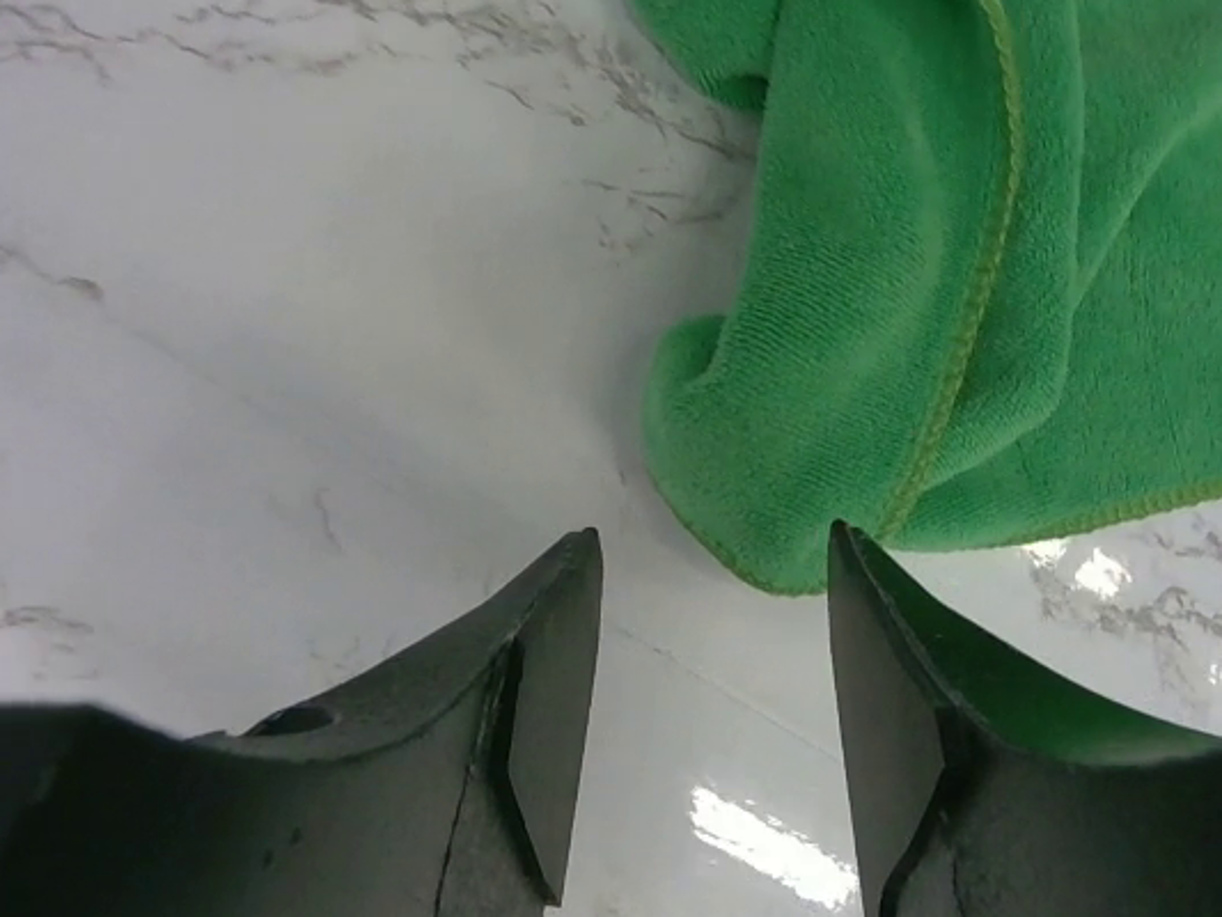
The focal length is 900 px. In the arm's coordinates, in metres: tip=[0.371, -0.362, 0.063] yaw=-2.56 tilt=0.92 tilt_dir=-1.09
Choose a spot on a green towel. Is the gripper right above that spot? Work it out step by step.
Green towel: pixel (1099, 251)
Going straight down, the gripper lands at: (695, 539)
Gap right in the picture ≈ 0.085 m
Gap up in the picture ≈ 0.059 m
Picture right, in the arm's axes = (cos(yaw), sin(yaw)) = (cos(-2.56), sin(-2.56)) = (-0.836, -0.549)
Picture up, in the arm's axes = (-sin(yaw), cos(yaw)) = (0.549, -0.836)
Move = gap right × picture right + gap up × picture up = 0.085 × (-0.836, -0.549) + 0.059 × (0.549, -0.836) = (-0.039, -0.096) m
Goal = tip + move = (0.371, -0.362) + (-0.039, -0.096) = (0.332, -0.458) m
Distance to move = √((-0.039)² + (-0.096)²) = 0.104 m
Lined up (within 0.02 m)? 0.104 ≥ 0.02, so no
